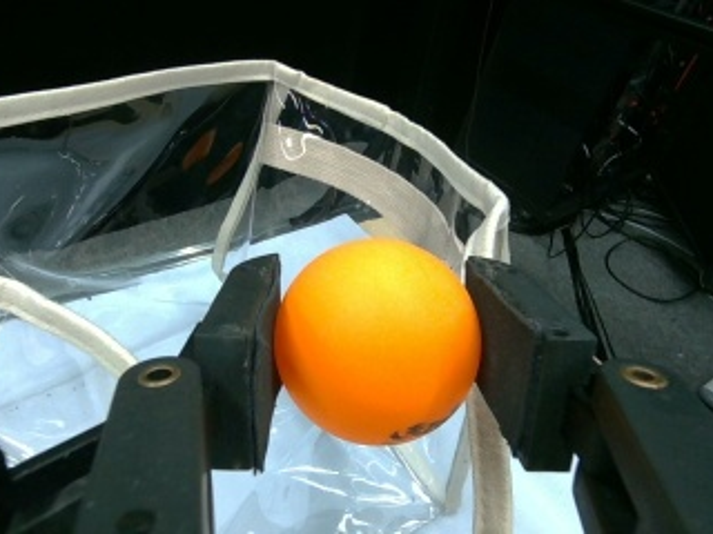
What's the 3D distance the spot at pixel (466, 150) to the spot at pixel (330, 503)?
approx. 1.4 m
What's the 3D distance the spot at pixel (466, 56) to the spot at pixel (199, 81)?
approx. 1.2 m
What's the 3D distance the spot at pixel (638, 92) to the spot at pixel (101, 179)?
approx. 1.7 m
